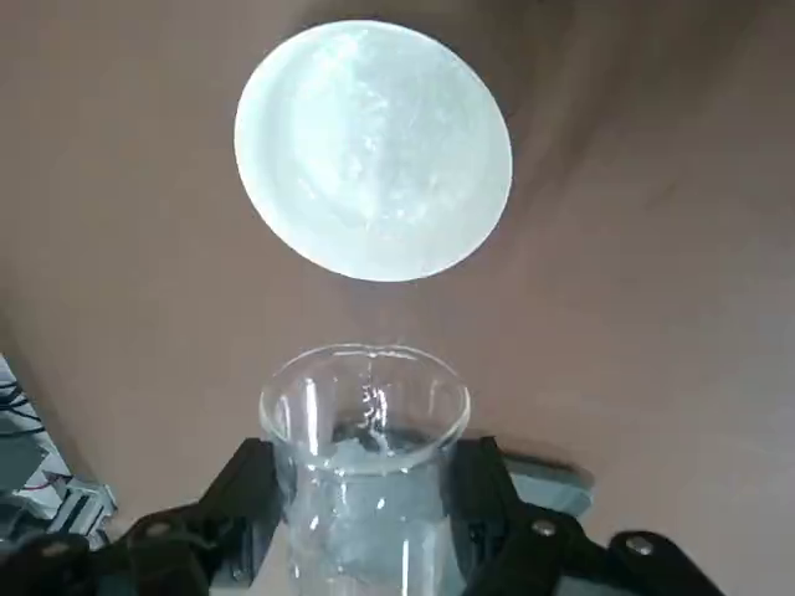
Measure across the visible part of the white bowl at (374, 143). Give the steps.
True span ~ 11.8 cm
Opposite edges: (235, 151), (509, 151)
Span in pixels = 509 - 235 = 274 px
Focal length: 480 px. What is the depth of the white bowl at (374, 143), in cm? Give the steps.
Depth = focal length * true span / span in pixels = 480 * 11.8 / 274 = 20.7 cm
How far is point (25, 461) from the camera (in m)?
0.548
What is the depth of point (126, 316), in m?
0.362
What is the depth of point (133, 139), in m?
0.259
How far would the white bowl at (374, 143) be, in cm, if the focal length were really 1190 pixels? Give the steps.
Depth = focal length * true span / span in pixels = 1190 * 11.8 / 274 = 51.2 cm
